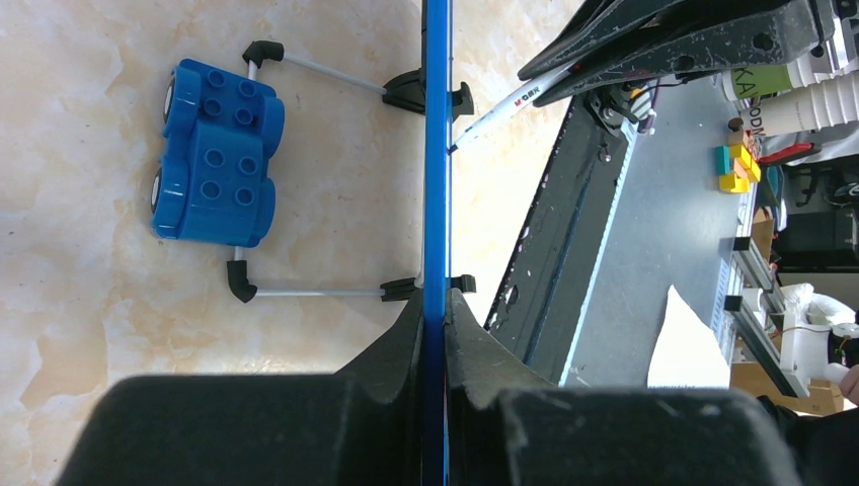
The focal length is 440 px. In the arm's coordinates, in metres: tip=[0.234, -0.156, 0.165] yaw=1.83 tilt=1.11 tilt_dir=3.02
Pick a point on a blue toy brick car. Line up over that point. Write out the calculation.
Blue toy brick car: pixel (225, 113)
Where the gripper would land: (286, 295)
Error right in the image: about -0.047 m
Error up in the image: about 0.096 m
Image right, in the arm's axes = (cos(yaw), sin(yaw)) = (cos(1.83), sin(1.83)) = (-0.256, 0.967)
Image up, in the arm's axes = (-sin(yaw), cos(yaw)) = (-0.967, -0.256)
Move = error right * image right + error up * image up = -0.047 * (-0.256, 0.967) + 0.096 * (-0.967, -0.256) = (-0.081, -0.070) m
Goal = tip + move = (0.234, -0.156) + (-0.081, -0.070) = (0.153, -0.226) m
Length of the move = sqrt((-0.081)^2 + (-0.070)^2) = 0.107 m
Lined up already (within 0.02 m)? 0.107 >= 0.02, so no
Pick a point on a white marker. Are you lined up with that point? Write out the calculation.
White marker: pixel (523, 96)
Where the gripper would land: (286, 295)
Error right in the image: about 0.084 m
Error up in the image: about 0.109 m
Image right, in the arm's axes = (cos(yaw), sin(yaw)) = (cos(1.83), sin(1.83)) = (-0.256, 0.967)
Image up, in the arm's axes = (-sin(yaw), cos(yaw)) = (-0.967, -0.256)
Move = error right * image right + error up * image up = 0.084 * (-0.256, 0.967) + 0.109 * (-0.967, -0.256) = (-0.127, 0.053) m
Goal = tip + move = (0.234, -0.156) + (-0.127, 0.053) = (0.107, -0.103) m
Length of the move = sqrt((-0.127)^2 + 0.053^2) = 0.138 m
Lined up (within 0.02 m)? 0.138 >= 0.02, so no
